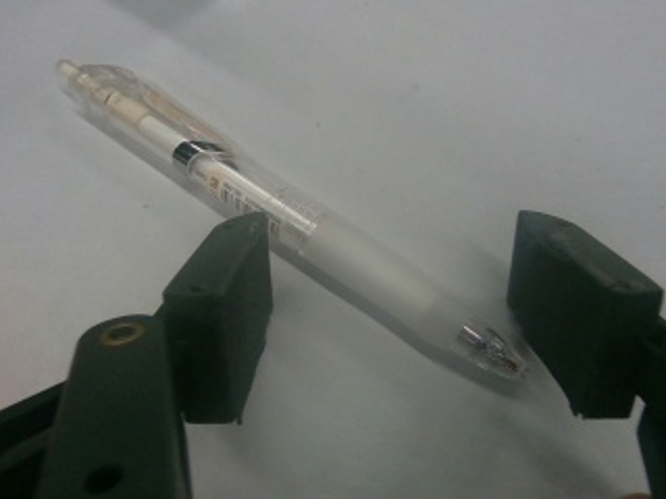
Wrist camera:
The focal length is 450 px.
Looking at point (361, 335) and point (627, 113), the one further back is point (627, 113).
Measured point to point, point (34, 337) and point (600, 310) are 11.7 centimetres apart.
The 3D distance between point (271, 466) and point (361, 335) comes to 3.3 centimetres.
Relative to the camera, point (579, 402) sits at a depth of 7.4 centimetres.
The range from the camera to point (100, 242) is 11.7 centimetres.
